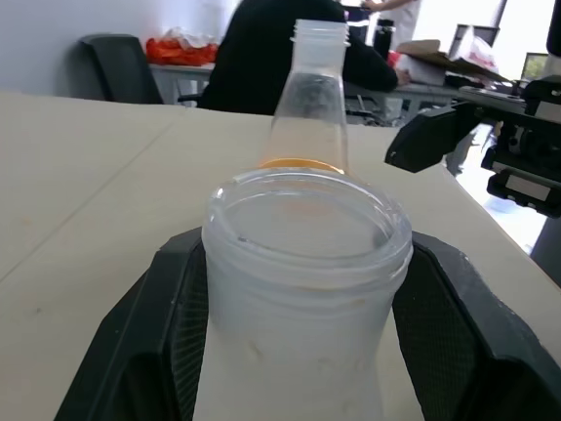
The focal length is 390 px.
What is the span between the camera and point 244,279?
0.242 feet

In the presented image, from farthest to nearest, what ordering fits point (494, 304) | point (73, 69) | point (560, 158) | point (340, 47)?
point (73, 69) → point (340, 47) → point (560, 158) → point (494, 304)

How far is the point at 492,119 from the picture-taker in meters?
0.184

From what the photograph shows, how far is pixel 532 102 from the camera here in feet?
0.595

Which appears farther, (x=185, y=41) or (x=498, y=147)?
(x=185, y=41)

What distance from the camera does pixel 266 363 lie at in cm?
8.5

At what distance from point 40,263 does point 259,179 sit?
0.833 feet

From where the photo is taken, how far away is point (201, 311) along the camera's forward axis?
0.076 meters

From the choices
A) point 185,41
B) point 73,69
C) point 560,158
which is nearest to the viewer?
point 560,158

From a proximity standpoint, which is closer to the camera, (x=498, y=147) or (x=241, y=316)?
(x=241, y=316)

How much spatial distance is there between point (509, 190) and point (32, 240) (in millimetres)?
339

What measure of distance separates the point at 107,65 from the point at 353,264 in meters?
1.043

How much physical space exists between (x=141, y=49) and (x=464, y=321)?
1.268 metres

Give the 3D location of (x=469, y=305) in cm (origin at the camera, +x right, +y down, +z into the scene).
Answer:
(3.1, 1.6, 6.4)

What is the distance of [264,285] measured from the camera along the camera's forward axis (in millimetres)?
73

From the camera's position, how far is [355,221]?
0.088 meters

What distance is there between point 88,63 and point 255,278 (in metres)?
1.031

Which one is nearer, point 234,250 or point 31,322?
point 234,250

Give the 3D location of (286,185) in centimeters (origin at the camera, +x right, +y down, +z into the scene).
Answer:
(0.2, -0.7, 10.2)

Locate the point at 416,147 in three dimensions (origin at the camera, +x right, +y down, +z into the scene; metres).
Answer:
(0.067, -0.031, 0.192)

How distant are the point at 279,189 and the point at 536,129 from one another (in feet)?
0.497

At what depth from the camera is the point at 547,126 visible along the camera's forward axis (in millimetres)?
181

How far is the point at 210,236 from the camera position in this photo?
0.257 feet
